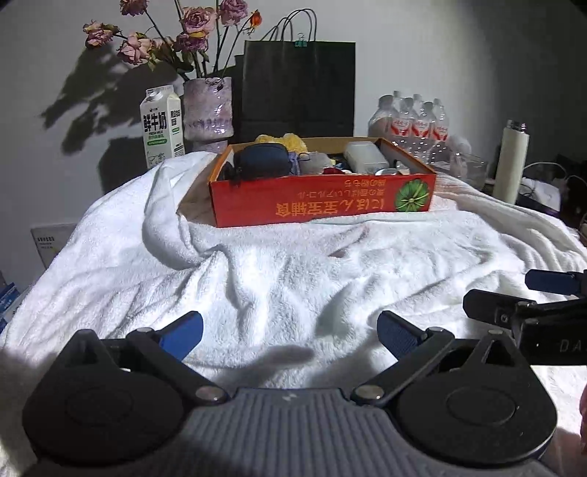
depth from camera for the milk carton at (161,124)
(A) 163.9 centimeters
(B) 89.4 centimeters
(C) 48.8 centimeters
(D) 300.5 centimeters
C
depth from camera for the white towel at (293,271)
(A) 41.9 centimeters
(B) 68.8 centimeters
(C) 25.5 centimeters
C
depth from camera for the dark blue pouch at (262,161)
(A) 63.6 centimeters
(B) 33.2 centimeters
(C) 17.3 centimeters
B
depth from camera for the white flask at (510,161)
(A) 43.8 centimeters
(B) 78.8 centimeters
A
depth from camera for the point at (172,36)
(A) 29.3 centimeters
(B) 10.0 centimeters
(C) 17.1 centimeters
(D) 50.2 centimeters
D
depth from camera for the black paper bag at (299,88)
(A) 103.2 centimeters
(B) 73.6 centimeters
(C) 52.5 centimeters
C
